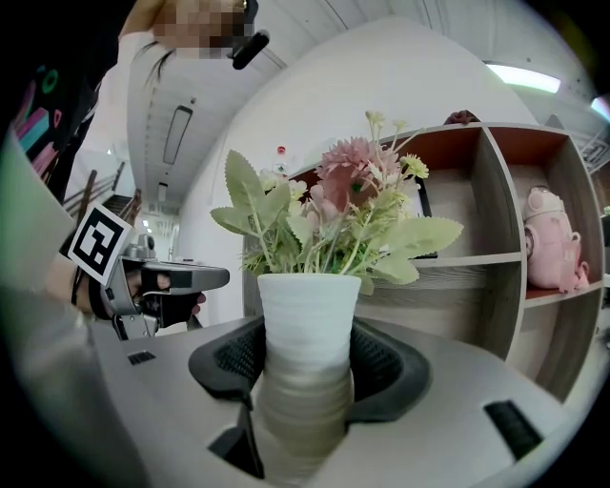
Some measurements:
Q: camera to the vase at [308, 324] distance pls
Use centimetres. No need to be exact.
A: roughly 7 centimetres
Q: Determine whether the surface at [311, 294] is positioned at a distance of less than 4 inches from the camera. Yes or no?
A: yes
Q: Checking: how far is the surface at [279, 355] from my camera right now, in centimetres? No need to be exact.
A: roughly 8 centimetres
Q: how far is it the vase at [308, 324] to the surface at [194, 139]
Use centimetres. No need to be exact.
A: roughly 291 centimetres
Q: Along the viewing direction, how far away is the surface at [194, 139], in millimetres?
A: roughly 1662 millimetres
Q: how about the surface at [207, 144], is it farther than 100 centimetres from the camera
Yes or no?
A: yes
